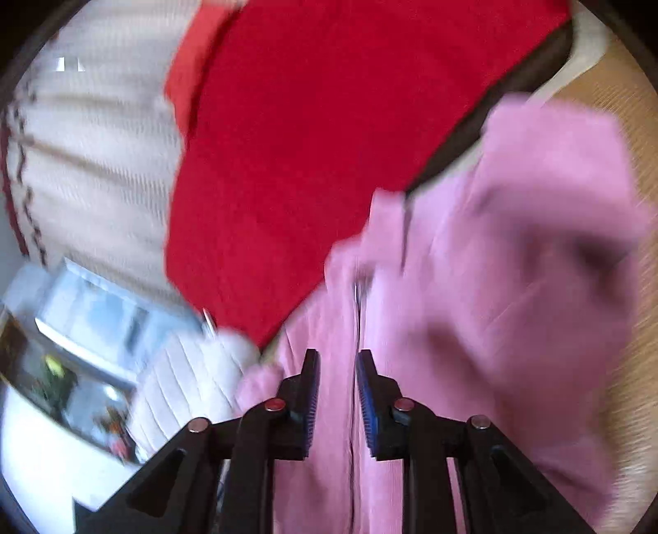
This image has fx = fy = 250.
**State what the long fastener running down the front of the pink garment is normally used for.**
Opening and closing the garment

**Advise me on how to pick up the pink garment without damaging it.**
Pinch a loose fold of the fabric gently and lift it slowly, keeping the zipper from snagging.

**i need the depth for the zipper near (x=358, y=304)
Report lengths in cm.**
27.8 cm

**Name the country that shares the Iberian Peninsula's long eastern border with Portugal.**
Spain borders Portugal to the east.

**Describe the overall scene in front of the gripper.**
A black two-fingered gripper points towards a pink zip-up garment, with a large piece of red fabric beyond it. The view is tilted, and a woven tan surface shows on the right. A pale ribbed textile, a white quilted item and a bright, window-like area are on the left.

